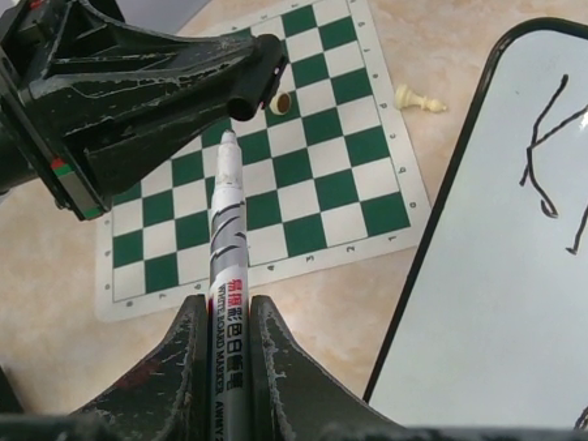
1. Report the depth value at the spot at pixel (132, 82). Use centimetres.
19.7 cm
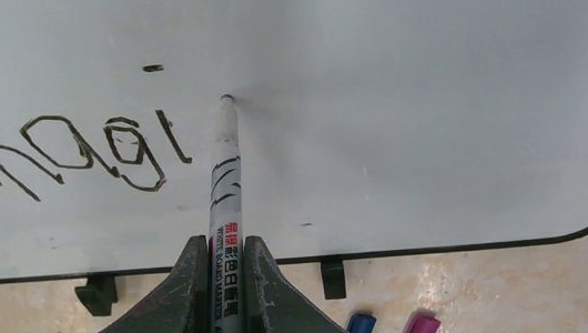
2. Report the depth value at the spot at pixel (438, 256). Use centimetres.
30.2 cm
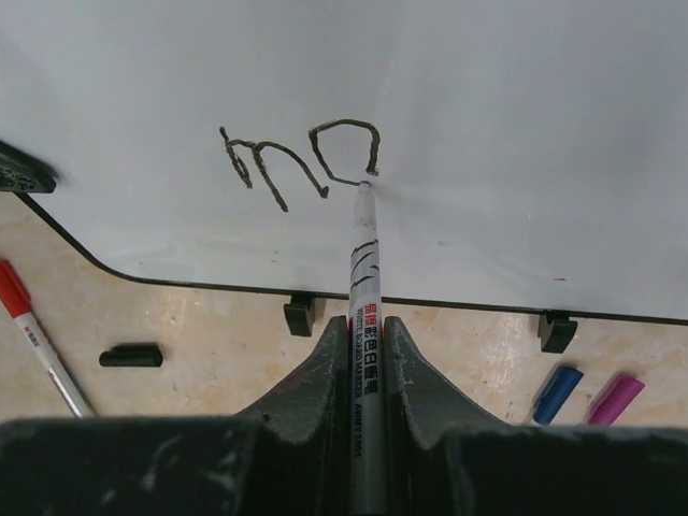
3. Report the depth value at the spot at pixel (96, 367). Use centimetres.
34.2 cm
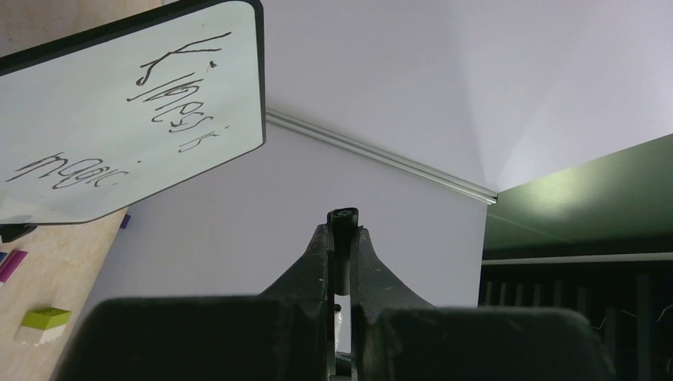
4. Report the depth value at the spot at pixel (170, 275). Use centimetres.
78.9 cm
